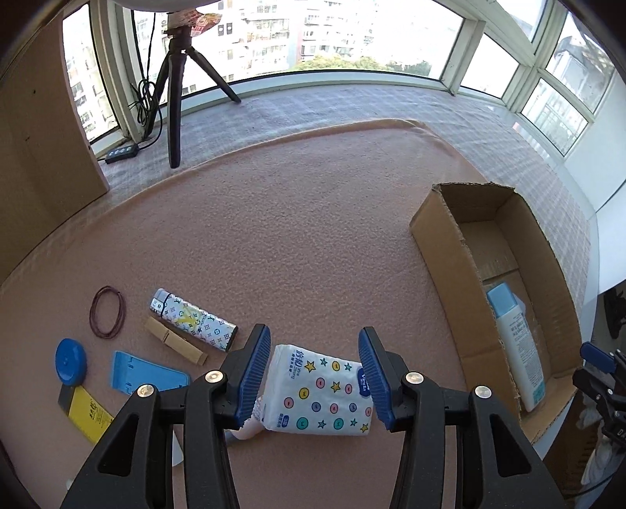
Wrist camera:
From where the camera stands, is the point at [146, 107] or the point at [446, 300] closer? point at [446, 300]
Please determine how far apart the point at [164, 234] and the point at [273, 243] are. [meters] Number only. 0.117
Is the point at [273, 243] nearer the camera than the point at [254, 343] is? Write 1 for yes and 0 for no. 0
